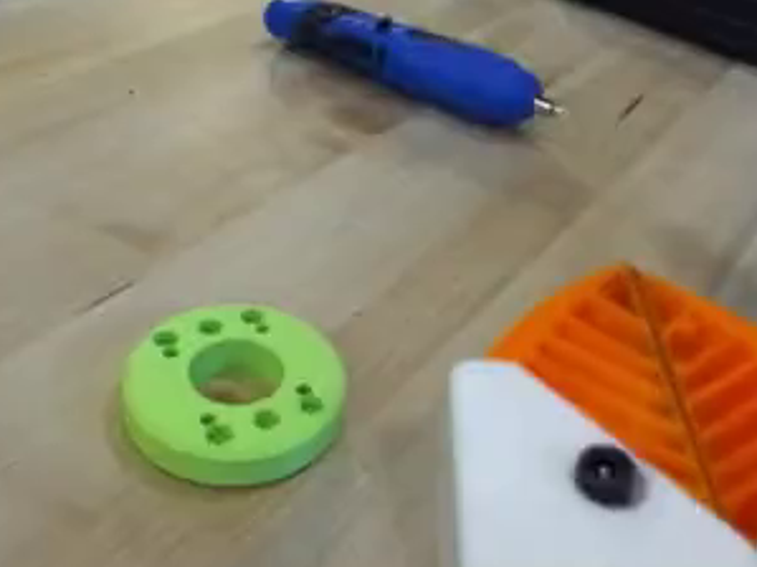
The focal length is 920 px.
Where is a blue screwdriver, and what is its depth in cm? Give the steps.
Location: (401, 54)
Edge pixels: (265, 14), (553, 110)
Apparent span = sqrt((553 - 265)^2 + (110 - 14)^2) = 304 px
Real span: about 21.6 cm
Distance = focal length * real span / apparent span = 920 * 21.6 / 304 = 65.4 cm
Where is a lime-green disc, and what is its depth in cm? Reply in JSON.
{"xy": [231, 393], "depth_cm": 38.4}
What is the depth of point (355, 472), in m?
0.365
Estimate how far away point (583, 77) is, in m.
0.709
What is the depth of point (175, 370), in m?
0.369
